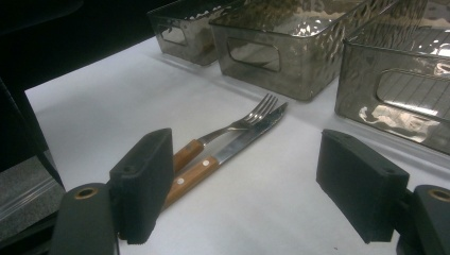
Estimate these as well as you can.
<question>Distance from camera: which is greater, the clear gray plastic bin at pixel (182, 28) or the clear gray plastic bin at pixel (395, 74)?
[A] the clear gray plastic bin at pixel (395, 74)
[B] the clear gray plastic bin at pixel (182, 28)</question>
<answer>B</answer>
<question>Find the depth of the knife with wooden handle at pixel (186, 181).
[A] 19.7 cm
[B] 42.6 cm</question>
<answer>A</answer>
